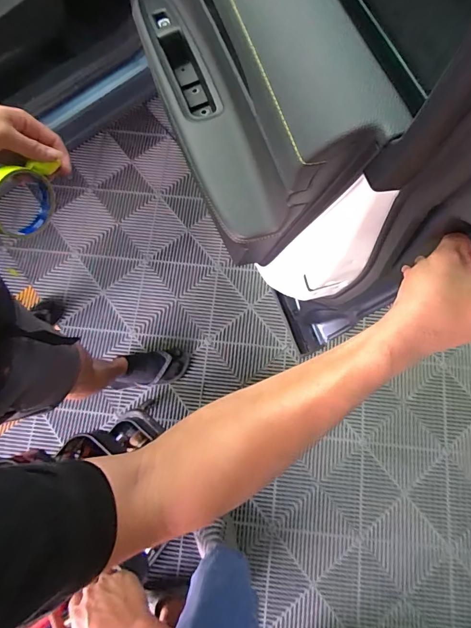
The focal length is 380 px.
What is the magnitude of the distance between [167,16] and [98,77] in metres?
0.627

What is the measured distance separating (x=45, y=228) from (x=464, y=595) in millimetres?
1887

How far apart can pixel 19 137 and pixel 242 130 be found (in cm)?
28.4

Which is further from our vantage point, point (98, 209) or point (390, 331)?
point (98, 209)

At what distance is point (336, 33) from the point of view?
9.88 inches

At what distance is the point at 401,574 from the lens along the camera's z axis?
50.95 inches

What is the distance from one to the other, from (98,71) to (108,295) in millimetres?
767

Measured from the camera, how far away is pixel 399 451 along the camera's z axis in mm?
1337

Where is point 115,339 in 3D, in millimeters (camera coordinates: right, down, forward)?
(-436, 82, 1449)

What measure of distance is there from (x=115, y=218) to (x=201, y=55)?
1025mm

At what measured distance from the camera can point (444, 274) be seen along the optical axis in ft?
0.950

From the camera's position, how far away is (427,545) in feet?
4.247

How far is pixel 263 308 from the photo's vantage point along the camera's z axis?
144.3 cm

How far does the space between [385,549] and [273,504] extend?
37.0cm

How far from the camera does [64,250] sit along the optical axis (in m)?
1.507

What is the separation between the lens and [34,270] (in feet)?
4.863

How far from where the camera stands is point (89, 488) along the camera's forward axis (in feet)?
0.926

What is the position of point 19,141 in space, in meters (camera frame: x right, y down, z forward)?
(-0.250, -0.202, 0.434)

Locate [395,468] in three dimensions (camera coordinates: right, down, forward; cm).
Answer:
(52.9, 49.9, 132.6)

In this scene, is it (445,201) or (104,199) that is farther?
(104,199)

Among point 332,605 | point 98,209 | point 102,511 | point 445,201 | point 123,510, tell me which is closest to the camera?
point 445,201

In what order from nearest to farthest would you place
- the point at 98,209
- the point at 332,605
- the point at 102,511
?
the point at 102,511 < the point at 332,605 < the point at 98,209

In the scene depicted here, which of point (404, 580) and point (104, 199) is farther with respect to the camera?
point (104, 199)
